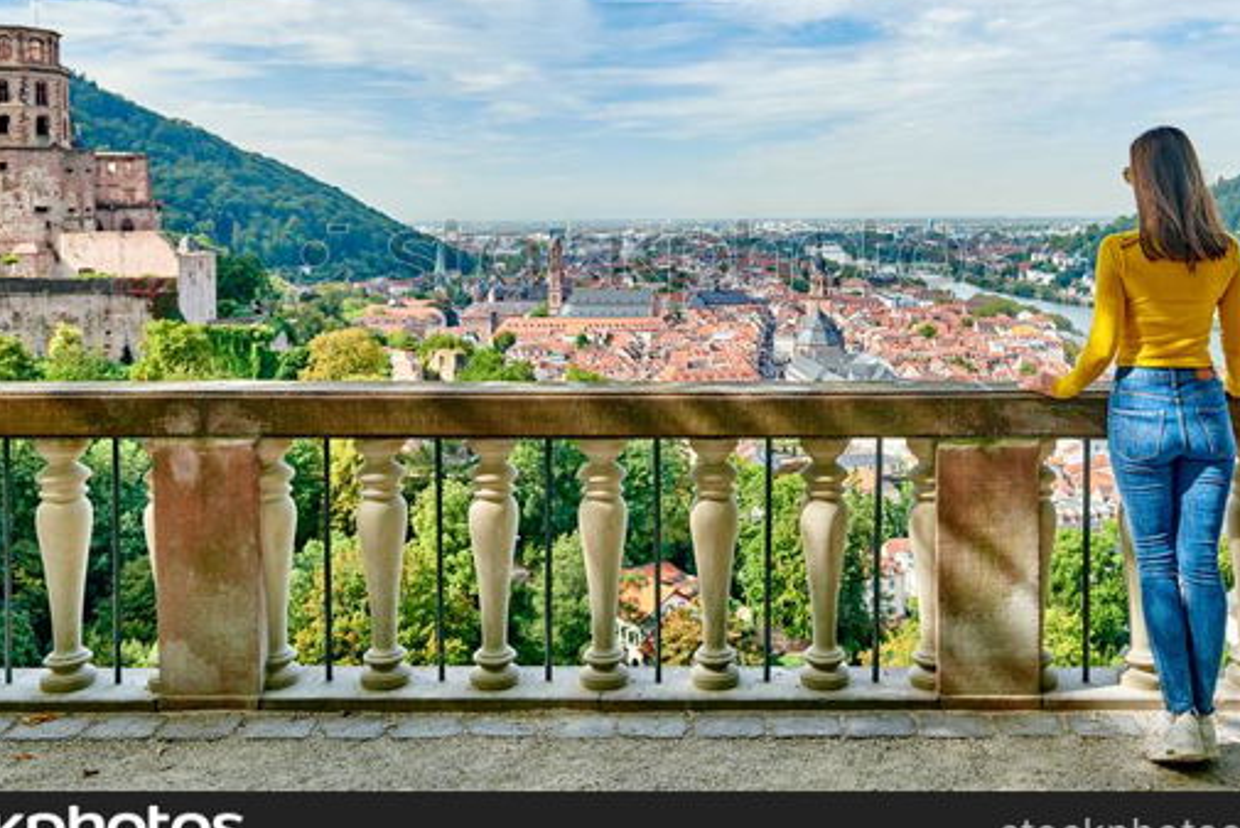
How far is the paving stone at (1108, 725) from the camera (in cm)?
342.6
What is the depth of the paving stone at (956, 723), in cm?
340.5
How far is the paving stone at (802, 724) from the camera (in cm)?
341.4
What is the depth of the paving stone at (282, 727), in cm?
339.8
